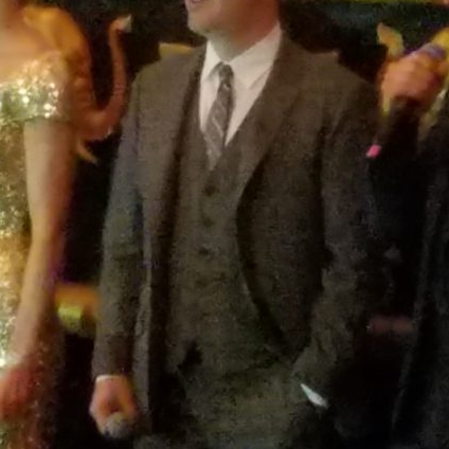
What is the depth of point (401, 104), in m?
1.005
